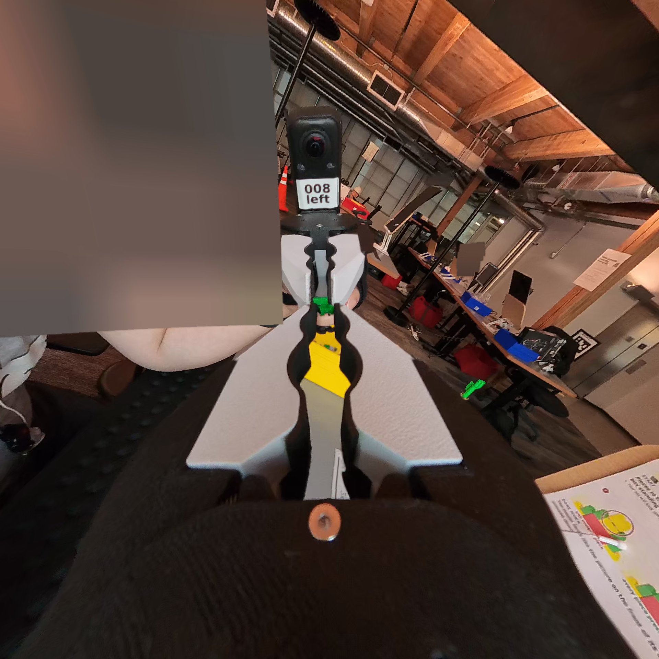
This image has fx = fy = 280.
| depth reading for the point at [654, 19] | 1.94 metres |
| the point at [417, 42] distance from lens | 4.76 metres |
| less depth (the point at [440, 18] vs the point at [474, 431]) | The point at [474, 431] |
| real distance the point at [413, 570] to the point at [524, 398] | 3.43 metres |
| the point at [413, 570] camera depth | 0.04 metres |
